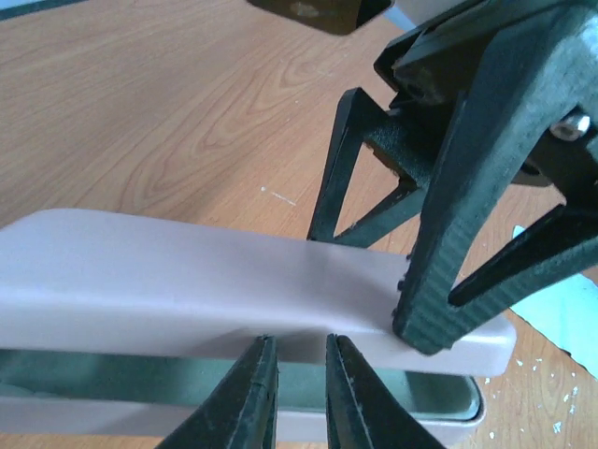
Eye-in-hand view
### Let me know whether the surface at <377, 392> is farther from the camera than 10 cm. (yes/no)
no

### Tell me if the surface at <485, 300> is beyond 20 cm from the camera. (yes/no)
no

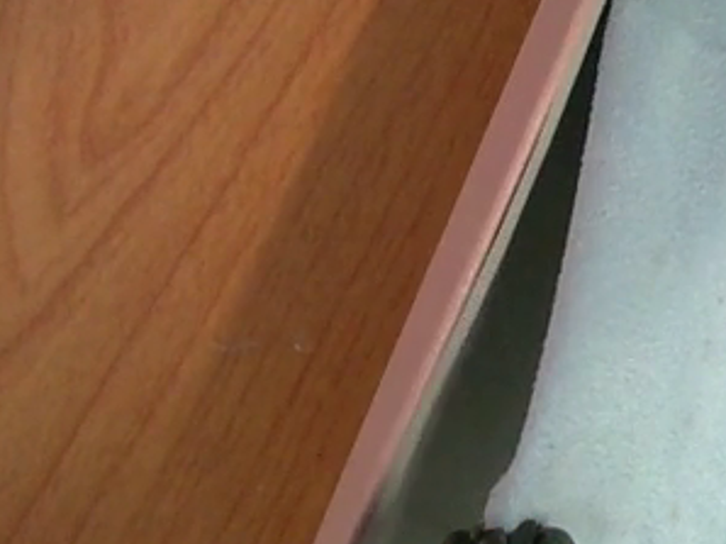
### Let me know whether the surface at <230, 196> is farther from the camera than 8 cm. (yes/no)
yes

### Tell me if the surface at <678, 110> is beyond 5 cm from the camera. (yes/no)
yes

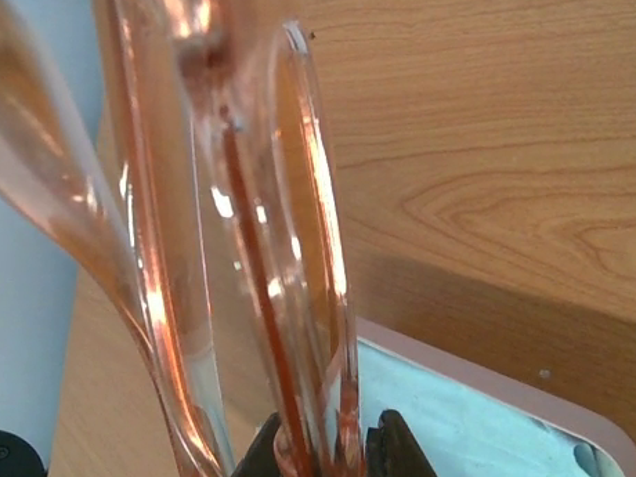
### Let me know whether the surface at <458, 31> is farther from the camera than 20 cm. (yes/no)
yes

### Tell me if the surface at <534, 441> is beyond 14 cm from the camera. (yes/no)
yes

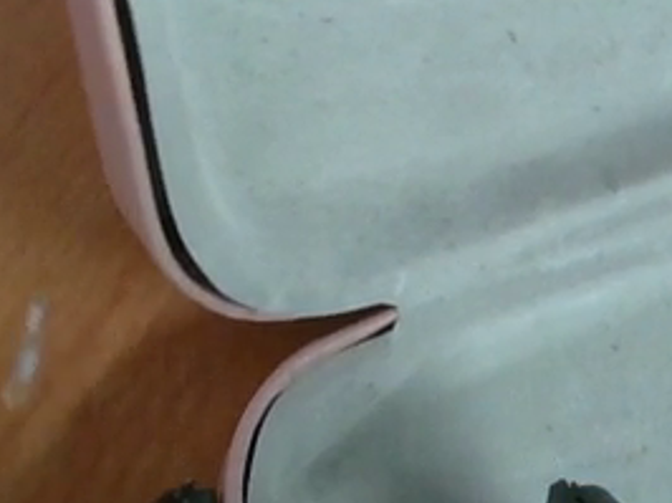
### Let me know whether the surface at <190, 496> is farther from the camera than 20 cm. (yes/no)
no

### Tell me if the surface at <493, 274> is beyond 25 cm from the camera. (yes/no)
no

